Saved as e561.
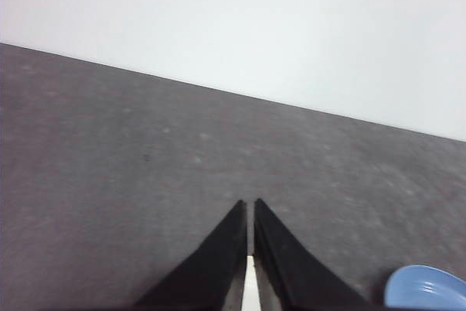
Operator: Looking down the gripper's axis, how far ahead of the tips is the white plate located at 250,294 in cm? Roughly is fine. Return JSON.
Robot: {"estimate_cm": 19}
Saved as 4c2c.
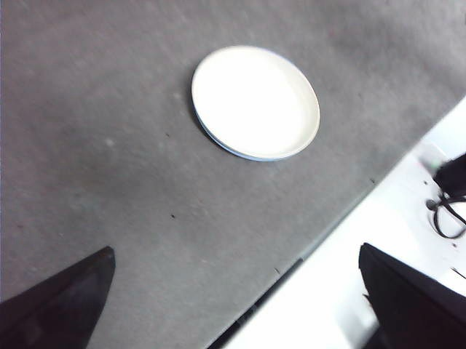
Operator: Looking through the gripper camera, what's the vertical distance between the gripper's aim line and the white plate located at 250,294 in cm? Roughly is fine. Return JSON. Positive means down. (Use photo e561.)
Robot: {"down_cm": 23}
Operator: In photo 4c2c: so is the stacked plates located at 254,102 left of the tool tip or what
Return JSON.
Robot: {"estimate": false}
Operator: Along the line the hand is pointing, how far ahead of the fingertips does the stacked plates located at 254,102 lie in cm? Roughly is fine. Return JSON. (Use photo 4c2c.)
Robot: {"estimate_cm": 43}
